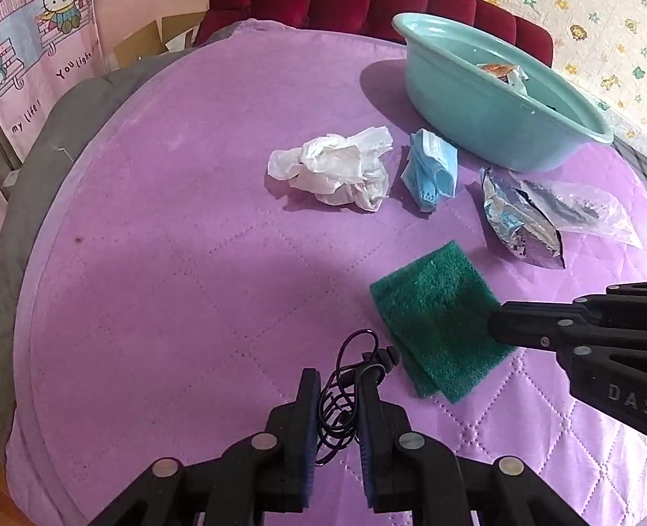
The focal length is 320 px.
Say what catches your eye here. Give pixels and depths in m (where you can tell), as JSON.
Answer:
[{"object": "teal basin", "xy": [472, 116], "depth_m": 0.244}, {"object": "silver foil packet", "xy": [519, 216], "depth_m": 0.204}, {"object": "purple quilted table cover", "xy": [182, 274], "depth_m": 0.176}, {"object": "crumpled white plastic bag", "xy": [335, 168], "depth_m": 0.175}, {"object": "clear zip bag", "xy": [583, 205]}]

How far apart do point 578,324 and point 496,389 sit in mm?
74

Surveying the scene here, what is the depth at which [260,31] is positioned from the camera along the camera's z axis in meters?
0.39

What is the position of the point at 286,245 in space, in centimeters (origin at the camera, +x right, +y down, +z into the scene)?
(-2.3, -1.1, 19.6)

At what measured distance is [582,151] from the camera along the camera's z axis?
0.36 meters

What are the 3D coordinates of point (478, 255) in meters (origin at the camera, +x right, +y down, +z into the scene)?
(0.112, -0.007, 0.217)

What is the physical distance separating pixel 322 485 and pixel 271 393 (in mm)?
53

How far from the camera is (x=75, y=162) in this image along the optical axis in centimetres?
20.8

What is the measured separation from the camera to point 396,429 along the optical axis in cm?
8.1

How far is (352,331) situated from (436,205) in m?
0.13

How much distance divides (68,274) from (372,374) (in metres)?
0.20

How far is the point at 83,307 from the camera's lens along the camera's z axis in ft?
0.51

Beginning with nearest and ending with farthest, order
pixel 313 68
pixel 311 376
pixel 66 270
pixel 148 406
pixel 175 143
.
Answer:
1. pixel 311 376
2. pixel 148 406
3. pixel 66 270
4. pixel 175 143
5. pixel 313 68

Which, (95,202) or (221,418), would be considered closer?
(221,418)

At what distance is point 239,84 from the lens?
0.30 meters

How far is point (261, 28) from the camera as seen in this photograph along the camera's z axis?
0.39m

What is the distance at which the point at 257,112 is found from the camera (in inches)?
10.58

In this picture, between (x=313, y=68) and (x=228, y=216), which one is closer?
(x=228, y=216)
